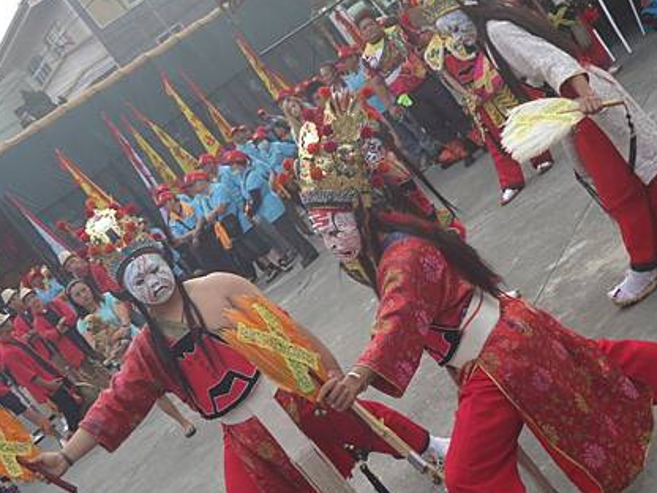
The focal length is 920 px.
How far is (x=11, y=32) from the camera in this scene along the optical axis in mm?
40680

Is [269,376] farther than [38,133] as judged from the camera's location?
No

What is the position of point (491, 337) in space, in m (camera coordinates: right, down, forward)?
(0.55, 0.30, 3.06)

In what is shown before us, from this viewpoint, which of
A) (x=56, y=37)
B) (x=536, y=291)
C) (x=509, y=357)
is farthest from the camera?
(x=56, y=37)

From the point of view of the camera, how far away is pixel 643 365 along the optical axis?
327 centimetres

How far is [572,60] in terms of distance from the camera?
4.22 metres

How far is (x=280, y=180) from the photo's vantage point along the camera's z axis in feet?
18.5

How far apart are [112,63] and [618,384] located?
36969mm

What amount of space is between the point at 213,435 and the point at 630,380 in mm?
5076

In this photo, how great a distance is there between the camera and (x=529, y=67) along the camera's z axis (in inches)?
170

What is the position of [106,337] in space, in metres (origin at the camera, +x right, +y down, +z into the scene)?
(-2.58, 1.06, 10.71)

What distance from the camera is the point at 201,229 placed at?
12.7m

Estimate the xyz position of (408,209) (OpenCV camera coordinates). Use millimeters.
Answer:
(298, -139, 3420)

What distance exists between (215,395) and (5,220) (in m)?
14.0

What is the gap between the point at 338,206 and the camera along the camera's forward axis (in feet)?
10.8

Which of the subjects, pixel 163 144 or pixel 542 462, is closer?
pixel 542 462

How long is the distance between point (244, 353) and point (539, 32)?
7.08ft

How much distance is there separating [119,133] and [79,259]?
21.6 ft

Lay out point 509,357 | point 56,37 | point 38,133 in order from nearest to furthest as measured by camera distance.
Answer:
1. point 509,357
2. point 38,133
3. point 56,37

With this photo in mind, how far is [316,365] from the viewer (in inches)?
135

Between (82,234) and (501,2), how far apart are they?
764cm

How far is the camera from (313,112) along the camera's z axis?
3752mm

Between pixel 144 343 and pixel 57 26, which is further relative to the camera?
pixel 57 26
